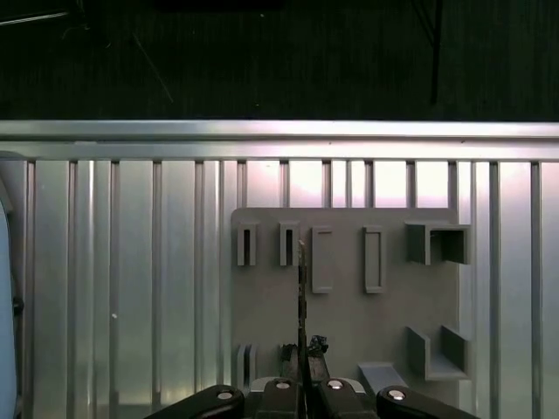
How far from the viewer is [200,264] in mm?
320

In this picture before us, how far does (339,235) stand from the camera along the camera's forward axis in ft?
1.033

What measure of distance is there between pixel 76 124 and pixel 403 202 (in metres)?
0.314

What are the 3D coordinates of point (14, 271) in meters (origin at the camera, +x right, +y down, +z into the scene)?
(-0.244, 0.053, 0.315)

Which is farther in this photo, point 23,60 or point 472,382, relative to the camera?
point 23,60

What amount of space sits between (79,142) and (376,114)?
3.267ft

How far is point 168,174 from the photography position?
0.321m

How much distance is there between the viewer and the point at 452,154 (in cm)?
32.4

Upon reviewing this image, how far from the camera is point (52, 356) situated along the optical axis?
0.318m

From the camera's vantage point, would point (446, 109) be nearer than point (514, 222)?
No

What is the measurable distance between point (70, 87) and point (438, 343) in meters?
1.294

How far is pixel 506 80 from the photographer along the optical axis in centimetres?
114.6

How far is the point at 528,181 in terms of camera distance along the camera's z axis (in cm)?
32.4

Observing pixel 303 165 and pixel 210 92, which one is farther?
pixel 210 92

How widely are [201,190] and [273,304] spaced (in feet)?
0.408

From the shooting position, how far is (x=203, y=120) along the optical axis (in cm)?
32.3

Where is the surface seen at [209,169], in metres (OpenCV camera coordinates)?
(-0.066, -0.041, 0.322)

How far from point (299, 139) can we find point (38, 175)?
245 mm

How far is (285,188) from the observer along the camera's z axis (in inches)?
12.76

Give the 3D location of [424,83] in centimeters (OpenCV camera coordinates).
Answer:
(48.1, -43.3, 114.2)

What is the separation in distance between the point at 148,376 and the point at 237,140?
23.6cm
